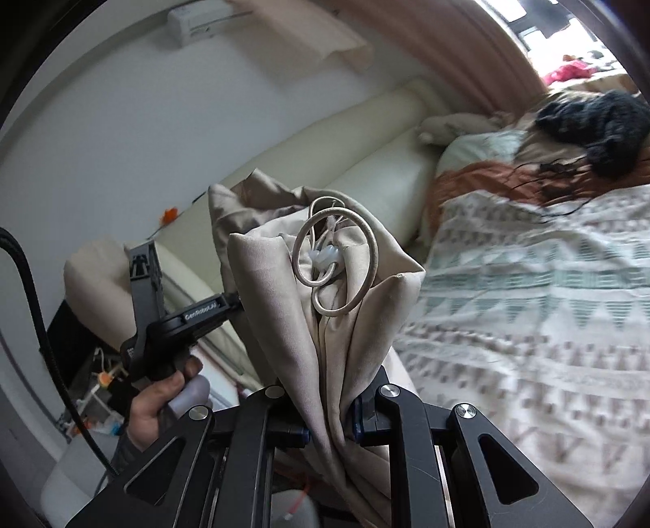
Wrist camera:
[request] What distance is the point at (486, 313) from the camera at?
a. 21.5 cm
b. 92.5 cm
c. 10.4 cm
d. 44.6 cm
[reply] d. 44.6 cm
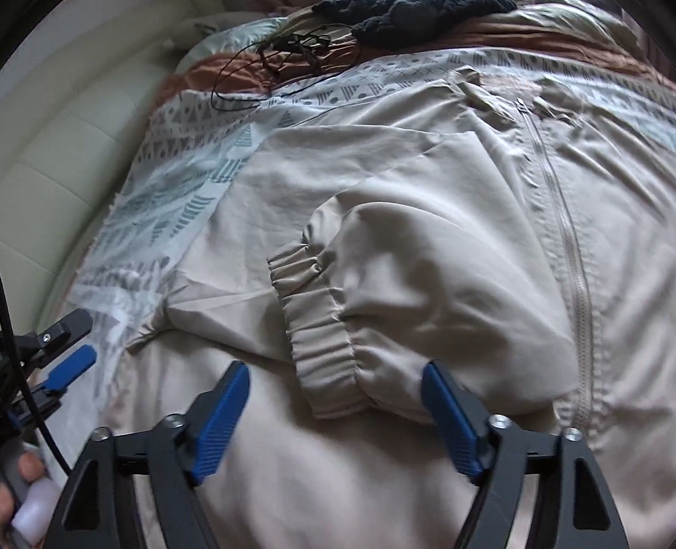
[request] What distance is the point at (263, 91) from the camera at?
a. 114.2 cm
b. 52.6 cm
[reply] b. 52.6 cm
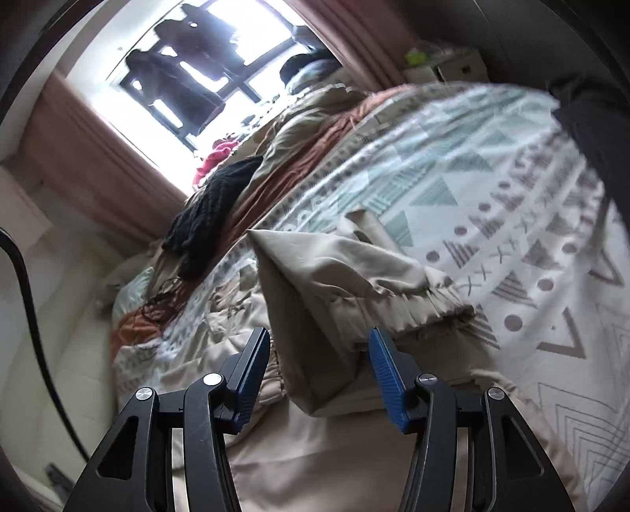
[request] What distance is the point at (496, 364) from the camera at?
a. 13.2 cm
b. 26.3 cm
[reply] a. 13.2 cm
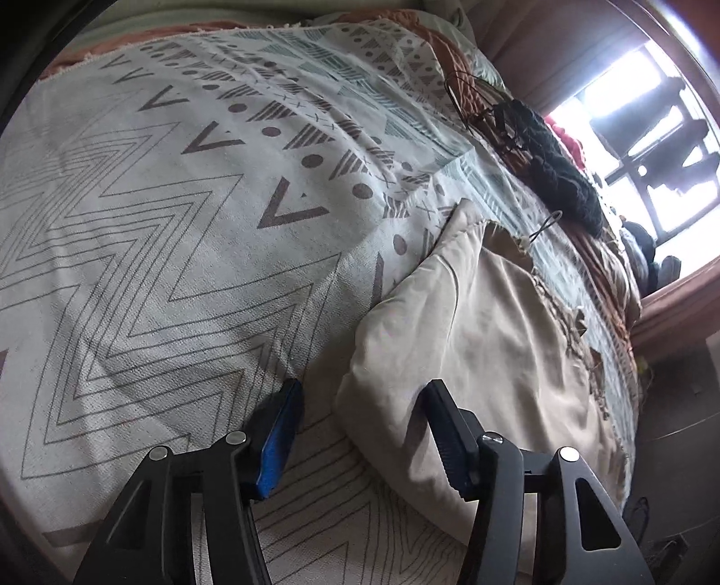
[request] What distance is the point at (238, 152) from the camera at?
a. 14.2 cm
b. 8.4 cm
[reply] a. 14.2 cm
